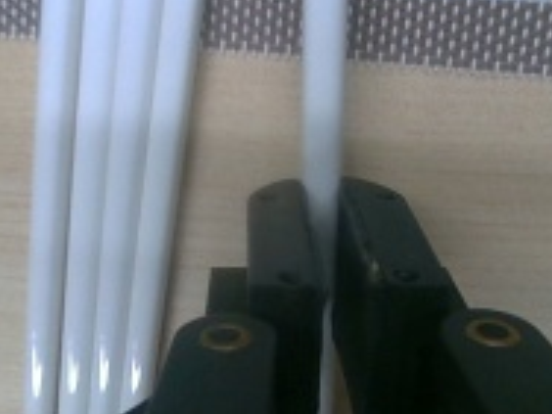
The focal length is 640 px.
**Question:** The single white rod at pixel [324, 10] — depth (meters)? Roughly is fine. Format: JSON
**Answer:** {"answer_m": 0.10}

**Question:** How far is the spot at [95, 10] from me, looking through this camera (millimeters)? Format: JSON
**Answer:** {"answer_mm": 109}

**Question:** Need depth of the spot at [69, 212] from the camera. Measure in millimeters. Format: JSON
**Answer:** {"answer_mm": 121}

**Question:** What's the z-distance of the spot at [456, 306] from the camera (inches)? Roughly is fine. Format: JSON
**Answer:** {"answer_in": 3}

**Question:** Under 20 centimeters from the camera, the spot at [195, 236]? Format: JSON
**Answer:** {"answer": true}

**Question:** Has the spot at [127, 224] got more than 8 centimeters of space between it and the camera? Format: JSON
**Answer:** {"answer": true}

